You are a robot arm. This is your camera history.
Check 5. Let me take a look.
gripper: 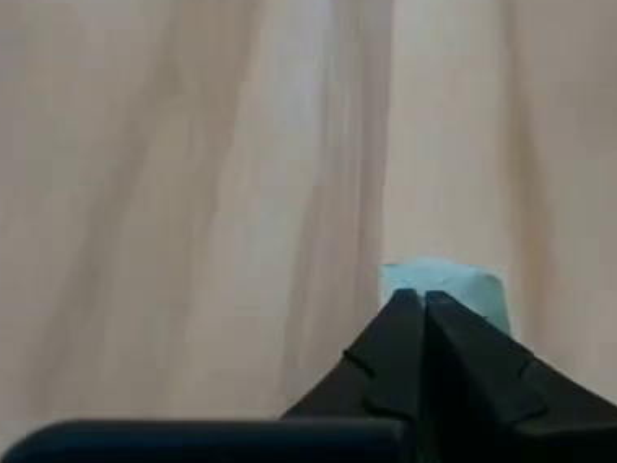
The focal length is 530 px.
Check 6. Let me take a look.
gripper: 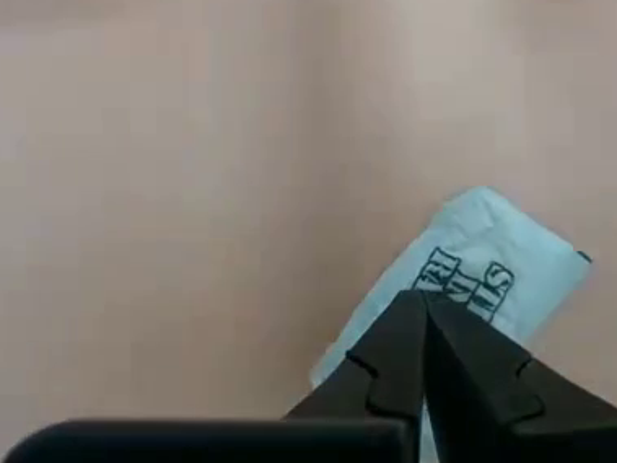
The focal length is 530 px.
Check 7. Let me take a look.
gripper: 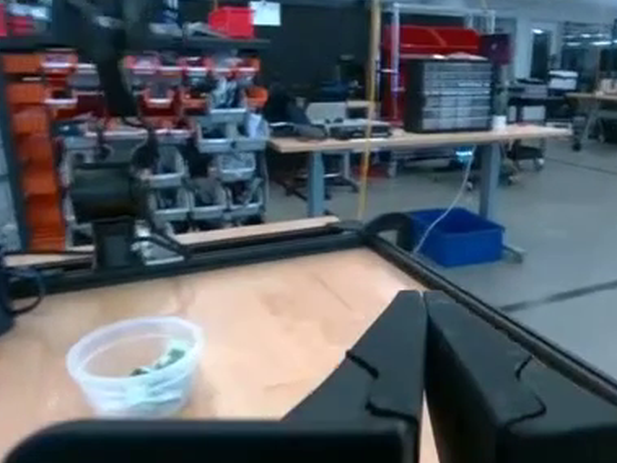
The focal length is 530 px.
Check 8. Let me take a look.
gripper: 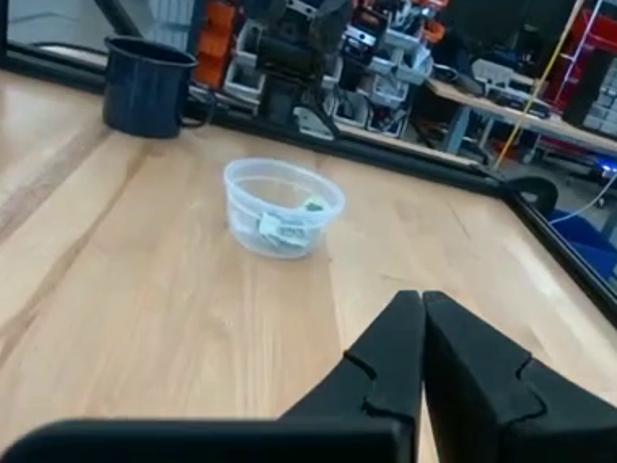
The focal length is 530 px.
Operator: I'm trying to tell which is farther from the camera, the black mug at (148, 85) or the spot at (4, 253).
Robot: The black mug at (148, 85)
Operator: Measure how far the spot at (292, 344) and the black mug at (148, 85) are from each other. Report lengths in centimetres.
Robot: Roughly 36.1 cm
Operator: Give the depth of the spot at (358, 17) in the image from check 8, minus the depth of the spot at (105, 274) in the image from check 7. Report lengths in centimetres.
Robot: 148.8 cm
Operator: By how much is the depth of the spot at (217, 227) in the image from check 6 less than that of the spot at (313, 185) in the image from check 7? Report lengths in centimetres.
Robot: 266.6 cm
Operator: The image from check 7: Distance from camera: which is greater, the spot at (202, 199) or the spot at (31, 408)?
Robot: The spot at (202, 199)
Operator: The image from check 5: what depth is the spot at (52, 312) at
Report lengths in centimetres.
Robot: Roughly 12.6 cm
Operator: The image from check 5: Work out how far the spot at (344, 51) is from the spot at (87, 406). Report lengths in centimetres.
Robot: Roughly 12.6 cm
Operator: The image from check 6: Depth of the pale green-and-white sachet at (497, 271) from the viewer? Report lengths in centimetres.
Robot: Roughly 10.5 cm
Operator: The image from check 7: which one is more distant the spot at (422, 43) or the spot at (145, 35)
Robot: The spot at (422, 43)
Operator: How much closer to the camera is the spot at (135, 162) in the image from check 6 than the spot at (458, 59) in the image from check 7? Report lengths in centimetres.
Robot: 262.9 cm
